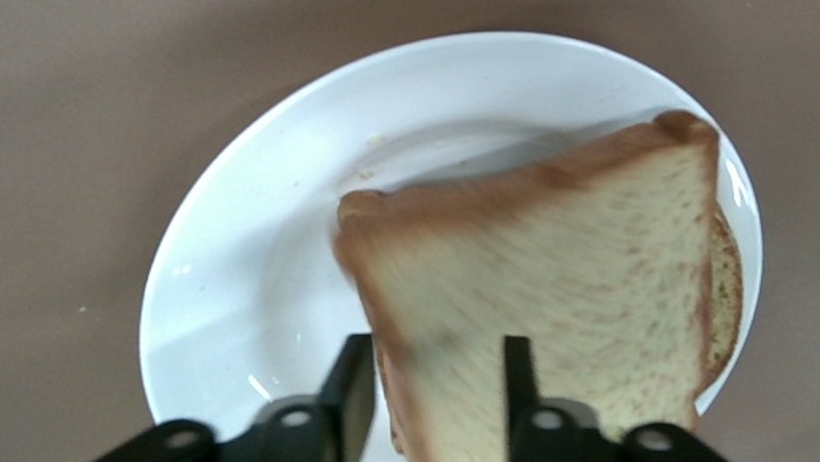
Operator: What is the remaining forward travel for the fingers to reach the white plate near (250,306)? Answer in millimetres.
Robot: 50 millimetres.
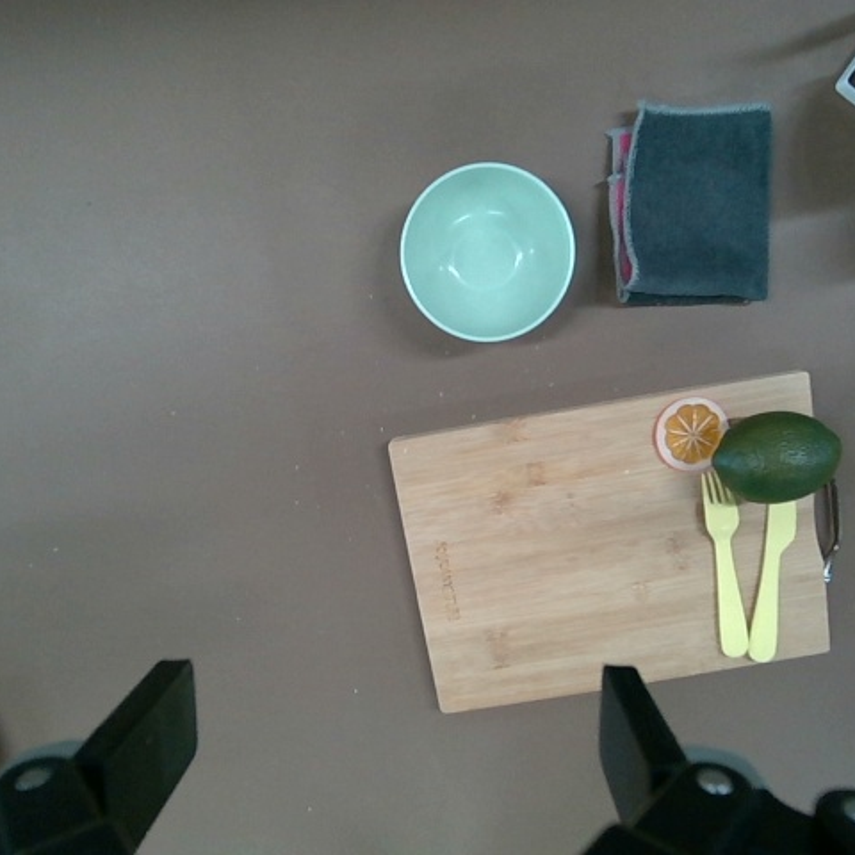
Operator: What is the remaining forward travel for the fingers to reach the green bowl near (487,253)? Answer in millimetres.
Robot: 369 millimetres.
